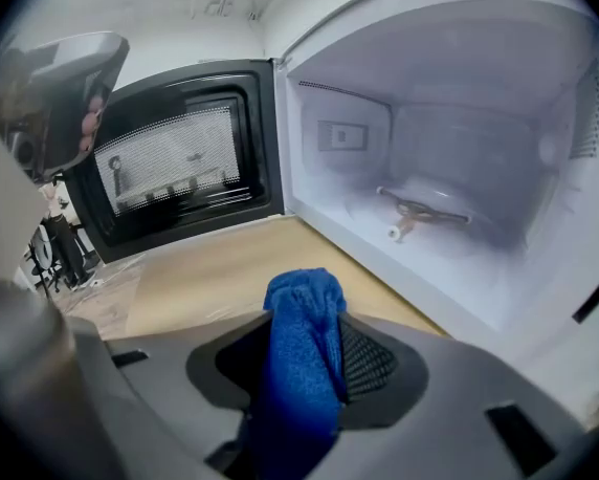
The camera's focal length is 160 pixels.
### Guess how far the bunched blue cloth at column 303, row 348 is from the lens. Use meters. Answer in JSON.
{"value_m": 0.080}

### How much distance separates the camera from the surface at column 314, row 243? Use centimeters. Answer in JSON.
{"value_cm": 21.7}

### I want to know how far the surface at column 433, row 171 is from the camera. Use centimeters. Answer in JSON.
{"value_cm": 25.0}

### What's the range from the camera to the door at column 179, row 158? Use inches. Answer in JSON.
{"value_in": 7.0}

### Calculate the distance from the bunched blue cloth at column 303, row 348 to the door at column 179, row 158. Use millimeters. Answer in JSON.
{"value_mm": 262}

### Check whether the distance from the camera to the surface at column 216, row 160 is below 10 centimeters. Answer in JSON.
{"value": false}

